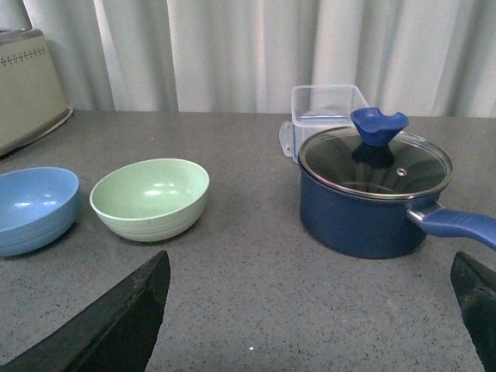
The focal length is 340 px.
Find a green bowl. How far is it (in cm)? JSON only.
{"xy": [148, 201], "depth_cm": 44.7}
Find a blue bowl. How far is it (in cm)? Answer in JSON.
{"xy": [39, 196], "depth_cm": 43.7}
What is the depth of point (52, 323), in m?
0.30
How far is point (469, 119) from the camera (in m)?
0.74
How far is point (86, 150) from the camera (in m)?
0.61
